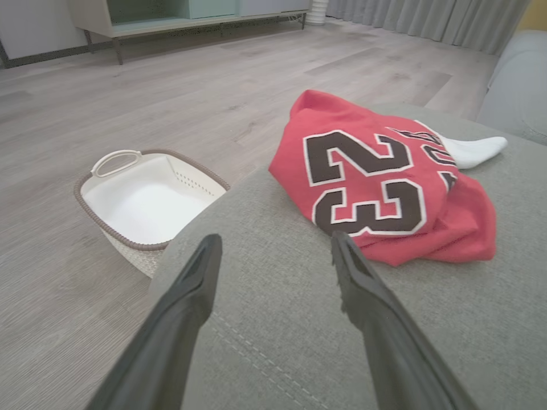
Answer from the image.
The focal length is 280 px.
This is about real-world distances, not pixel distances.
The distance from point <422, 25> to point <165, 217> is 3709 mm.
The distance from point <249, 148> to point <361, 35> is 2565 mm.
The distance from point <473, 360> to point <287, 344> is 109 mm.
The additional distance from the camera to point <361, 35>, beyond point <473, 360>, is 2694 mm.
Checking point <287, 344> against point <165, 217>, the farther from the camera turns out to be point <165, 217>.
